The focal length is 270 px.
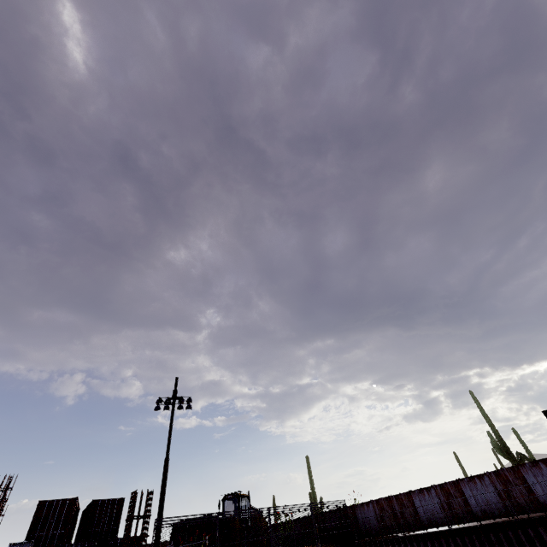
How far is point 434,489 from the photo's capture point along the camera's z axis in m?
20.1

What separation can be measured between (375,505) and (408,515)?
9.47 feet

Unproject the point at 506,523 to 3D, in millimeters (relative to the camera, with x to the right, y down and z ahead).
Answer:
(12753, 13690, 14977)

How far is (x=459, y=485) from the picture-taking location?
750 inches

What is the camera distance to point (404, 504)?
21.3 metres

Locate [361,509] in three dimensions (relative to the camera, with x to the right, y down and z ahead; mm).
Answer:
(7647, 20629, 23875)

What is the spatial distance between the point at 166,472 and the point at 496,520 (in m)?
21.5

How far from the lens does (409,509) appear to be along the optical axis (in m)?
20.9

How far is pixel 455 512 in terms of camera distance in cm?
1873

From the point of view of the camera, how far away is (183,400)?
22188mm

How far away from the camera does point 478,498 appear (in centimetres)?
1803

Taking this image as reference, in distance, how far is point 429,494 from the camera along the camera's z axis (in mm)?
20250

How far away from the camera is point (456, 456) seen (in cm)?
4144

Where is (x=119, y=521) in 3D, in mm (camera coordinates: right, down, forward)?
(-12542, 20185, 22234)

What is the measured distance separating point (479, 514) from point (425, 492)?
138 inches

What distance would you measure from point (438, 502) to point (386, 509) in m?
4.63

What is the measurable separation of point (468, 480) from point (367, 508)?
30.6ft
